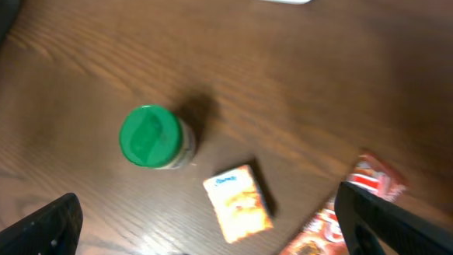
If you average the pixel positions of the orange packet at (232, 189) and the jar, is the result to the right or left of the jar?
Right.
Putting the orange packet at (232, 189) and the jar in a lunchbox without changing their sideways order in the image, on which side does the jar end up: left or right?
Left.
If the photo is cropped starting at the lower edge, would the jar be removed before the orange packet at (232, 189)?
No.
